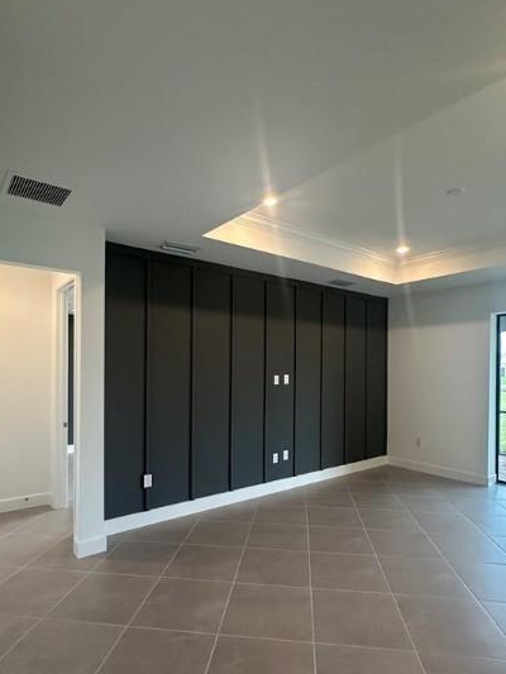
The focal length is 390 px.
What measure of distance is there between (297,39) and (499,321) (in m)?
5.16

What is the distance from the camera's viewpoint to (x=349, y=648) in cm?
193

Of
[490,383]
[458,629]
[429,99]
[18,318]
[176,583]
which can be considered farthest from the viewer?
[490,383]

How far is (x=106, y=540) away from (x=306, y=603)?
1.82 meters

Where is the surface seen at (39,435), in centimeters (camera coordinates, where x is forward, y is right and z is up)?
(421, -237, -112)

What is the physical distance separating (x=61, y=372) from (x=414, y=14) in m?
4.18

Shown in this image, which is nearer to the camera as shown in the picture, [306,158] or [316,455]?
[306,158]

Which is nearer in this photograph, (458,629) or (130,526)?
(458,629)

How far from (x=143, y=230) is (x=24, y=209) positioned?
0.86 m

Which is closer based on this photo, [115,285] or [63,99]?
[63,99]

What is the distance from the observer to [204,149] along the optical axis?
7.04 feet

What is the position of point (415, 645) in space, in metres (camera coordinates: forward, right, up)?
(1.95, 0.87, -1.67)

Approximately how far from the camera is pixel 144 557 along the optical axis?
2964 mm

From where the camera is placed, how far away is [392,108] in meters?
1.81

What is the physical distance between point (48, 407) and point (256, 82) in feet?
13.0

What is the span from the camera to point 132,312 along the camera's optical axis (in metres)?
3.73

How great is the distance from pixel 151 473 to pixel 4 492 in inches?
66.3

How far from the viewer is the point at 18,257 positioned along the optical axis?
114 inches

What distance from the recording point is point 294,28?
1.39 m

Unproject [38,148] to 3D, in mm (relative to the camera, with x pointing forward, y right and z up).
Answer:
(2135, -1129, 973)

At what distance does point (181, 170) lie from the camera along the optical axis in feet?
7.74

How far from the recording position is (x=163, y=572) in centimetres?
272

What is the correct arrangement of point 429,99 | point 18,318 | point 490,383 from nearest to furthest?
1. point 429,99
2. point 18,318
3. point 490,383
